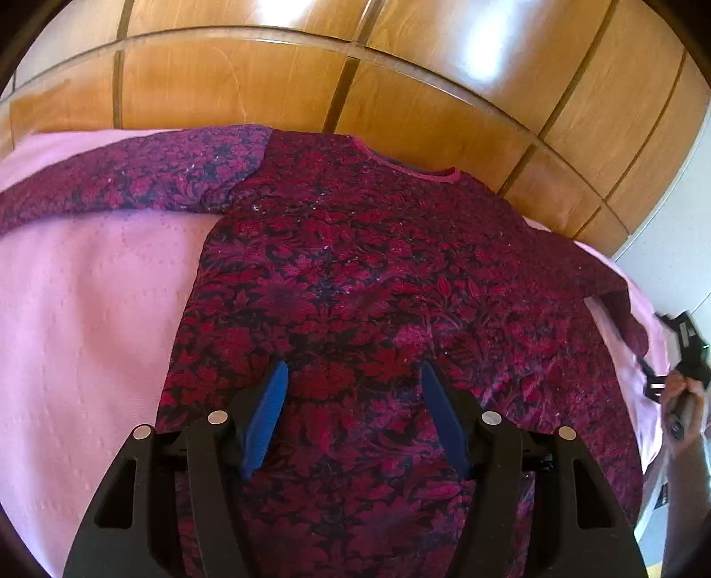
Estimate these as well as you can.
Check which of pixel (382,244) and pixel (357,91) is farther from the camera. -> Pixel (357,91)
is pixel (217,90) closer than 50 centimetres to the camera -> Yep
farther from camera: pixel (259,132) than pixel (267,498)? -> Yep
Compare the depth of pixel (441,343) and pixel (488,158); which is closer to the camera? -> Pixel (441,343)
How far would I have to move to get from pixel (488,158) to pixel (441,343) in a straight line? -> 42.8 centimetres
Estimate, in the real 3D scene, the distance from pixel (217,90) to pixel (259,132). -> 15.6 centimetres
